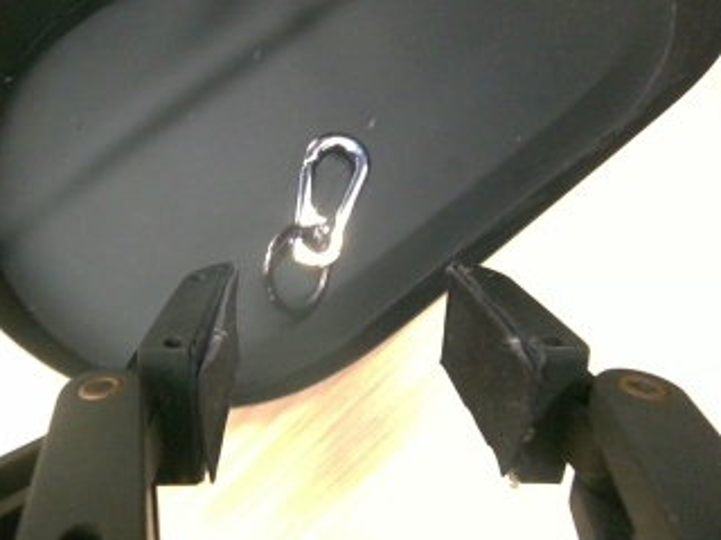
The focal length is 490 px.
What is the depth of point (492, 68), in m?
0.187
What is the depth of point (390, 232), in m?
0.176
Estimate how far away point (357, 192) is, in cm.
17.5
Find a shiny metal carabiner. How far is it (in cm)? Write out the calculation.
Location: (316, 253)
Edge pixels: (305, 265), (344, 135)
Size in pixels = sqrt((344 - 305)^2 + (265 - 135)^2) = 136 px
True size: about 4.9 cm
Distance from the camera = focal length * true size / size in pixels = 490 * 4.9 / 136 = 17.7 cm
